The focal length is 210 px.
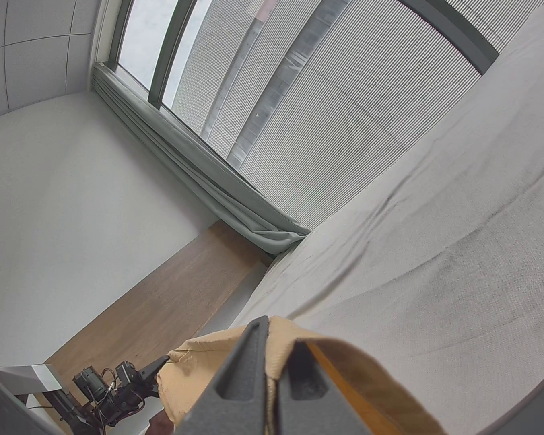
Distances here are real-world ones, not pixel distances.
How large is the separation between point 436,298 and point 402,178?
50.0 centimetres

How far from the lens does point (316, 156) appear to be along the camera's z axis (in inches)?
41.23

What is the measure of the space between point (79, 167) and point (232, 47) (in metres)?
1.274

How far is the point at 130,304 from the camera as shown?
0.845m

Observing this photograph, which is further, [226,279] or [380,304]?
[226,279]

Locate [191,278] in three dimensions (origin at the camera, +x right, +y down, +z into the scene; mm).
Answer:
(-443, 337, 1085)

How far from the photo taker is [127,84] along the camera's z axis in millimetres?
1340

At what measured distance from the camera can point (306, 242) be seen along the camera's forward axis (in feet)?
3.563

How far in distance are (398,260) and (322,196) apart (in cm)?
81.7

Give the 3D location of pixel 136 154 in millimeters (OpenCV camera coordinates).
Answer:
(-1046, -479, 1388)

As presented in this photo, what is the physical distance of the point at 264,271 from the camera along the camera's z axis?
1.355 metres

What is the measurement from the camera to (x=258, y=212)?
1.270 m

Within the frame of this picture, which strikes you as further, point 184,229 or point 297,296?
point 184,229

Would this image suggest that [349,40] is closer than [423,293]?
No

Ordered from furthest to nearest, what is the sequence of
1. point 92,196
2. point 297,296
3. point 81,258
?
1. point 92,196
2. point 81,258
3. point 297,296

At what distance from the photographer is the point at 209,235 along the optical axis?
130.8 cm

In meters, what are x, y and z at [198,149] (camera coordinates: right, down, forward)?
(-0.469, -0.434, 1.243)

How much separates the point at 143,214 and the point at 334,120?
1.218 metres

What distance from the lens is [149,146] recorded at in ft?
4.481

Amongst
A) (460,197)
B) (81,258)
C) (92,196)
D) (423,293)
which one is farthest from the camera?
(92,196)

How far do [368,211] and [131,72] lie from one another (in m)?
2.269

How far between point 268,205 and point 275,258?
0.414 m

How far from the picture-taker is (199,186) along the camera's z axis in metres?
1.323
